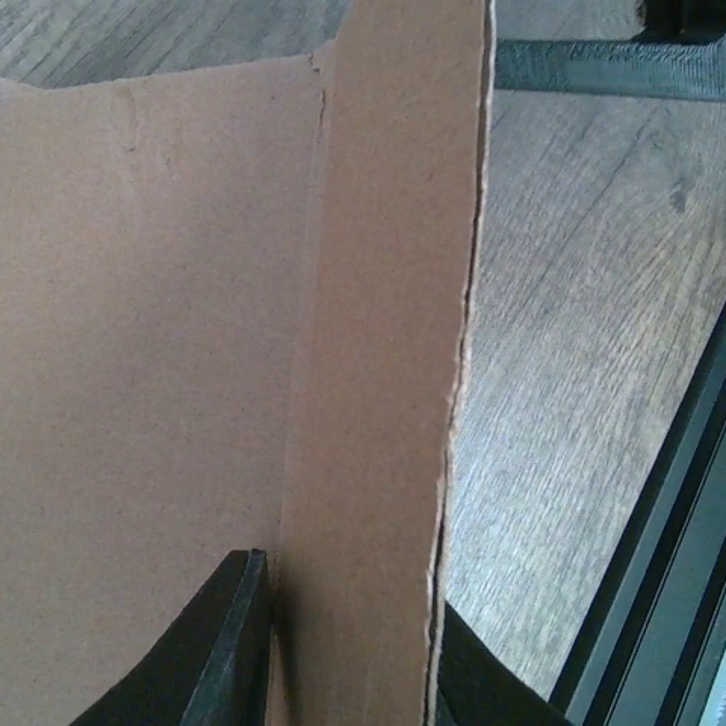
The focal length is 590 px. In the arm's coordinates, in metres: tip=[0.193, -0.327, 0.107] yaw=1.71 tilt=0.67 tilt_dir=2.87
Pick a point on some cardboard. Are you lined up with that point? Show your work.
Cardboard: pixel (183, 324)
Where the gripper would land if it went straight down: (316, 584)
Offset right in the picture ~ -0.020 m
Offset up in the picture ~ 0.045 m
Picture right, in the arm's axes = (cos(yaw), sin(yaw)) = (cos(1.71), sin(1.71)) = (-0.139, 0.990)
Picture up, in the arm's axes = (-sin(yaw), cos(yaw)) = (-0.990, -0.139)
Move = offset right * picture right + offset up * picture up = -0.020 * (-0.139, 0.990) + 0.045 * (-0.990, -0.139) = (-0.042, -0.026) m
Target = tip + move = (0.193, -0.327) + (-0.042, -0.026) = (0.151, -0.353) m
Distance to move = sqrt((-0.042)**2 + (-0.026)**2) = 0.049 m
Lined up (within 0.02 m)? 0.049 >= 0.02, so no
